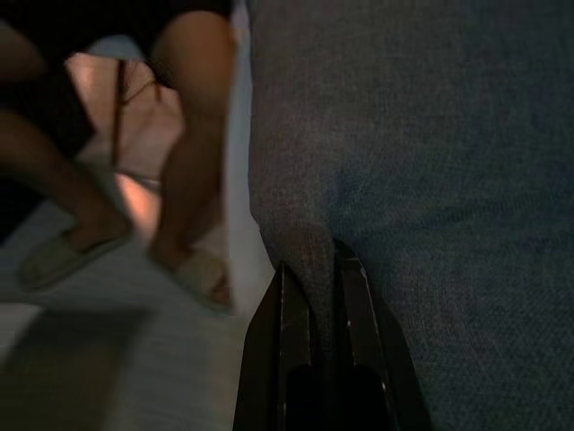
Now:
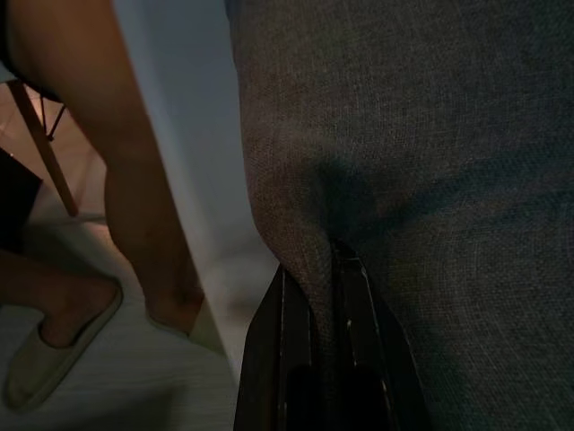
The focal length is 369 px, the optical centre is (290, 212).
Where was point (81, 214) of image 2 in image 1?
[118, 166]
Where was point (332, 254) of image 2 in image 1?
on the gripper
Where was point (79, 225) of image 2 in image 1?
[114, 173]
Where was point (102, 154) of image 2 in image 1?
[186, 127]
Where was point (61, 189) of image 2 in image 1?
[114, 141]
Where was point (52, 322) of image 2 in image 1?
[78, 231]
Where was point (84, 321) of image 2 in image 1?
[100, 240]
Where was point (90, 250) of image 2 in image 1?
[117, 194]
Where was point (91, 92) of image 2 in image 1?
[200, 92]
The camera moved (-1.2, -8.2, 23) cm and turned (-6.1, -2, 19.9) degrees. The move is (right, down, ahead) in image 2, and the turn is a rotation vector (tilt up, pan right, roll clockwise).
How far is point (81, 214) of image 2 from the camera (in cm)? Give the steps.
Same point in image 1: (118, 166)
Lens distortion: small
With the camera's turn undone = (118, 166) rotated by (6.1, 2, -19.9) degrees = (120, 187)
Disparity in x = 120 − 81 = 39 px
Pixels from centre = 120 − 290 = -170 px
Depth = (focal length × move right − pixels from centre × move ahead) / disparity = (369 × (-1.2) − (-170) × 23) / 39 = (-442.8 − (-3910)) / 39 = 3467.2 / 39 = 88.9 cm
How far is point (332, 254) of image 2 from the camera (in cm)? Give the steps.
Same point in image 1: it moves with the camera, so can't triangulate
Depth by eye ≈ 8.1 cm
